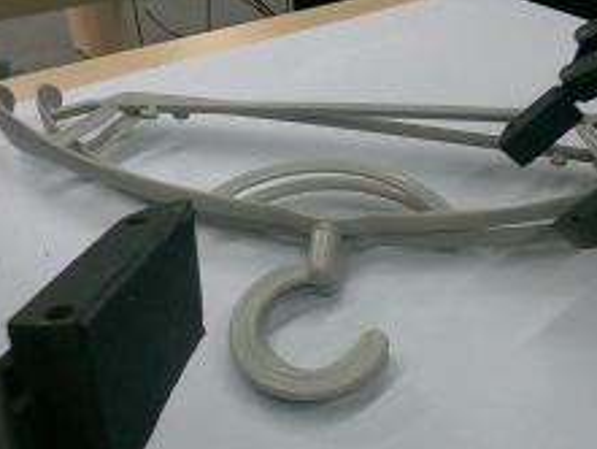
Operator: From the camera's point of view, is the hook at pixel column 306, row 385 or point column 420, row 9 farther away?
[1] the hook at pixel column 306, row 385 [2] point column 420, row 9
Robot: 2
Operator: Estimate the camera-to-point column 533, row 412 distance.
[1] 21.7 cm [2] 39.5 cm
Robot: 1
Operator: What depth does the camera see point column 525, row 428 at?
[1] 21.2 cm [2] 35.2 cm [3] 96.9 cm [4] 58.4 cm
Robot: 1
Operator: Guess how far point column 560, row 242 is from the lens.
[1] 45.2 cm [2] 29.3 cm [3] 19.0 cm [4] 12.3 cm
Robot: 2
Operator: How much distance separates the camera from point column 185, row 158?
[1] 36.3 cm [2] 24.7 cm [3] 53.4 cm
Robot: 1
